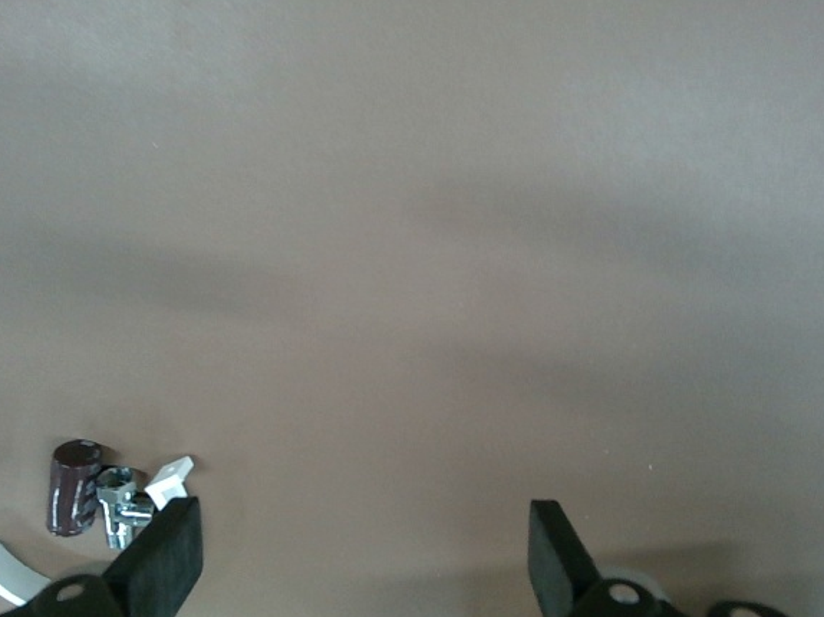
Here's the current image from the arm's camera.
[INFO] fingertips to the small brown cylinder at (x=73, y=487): 296 millimetres
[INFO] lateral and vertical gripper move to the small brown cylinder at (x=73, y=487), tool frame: left: 208 millimetres, down: 67 millimetres
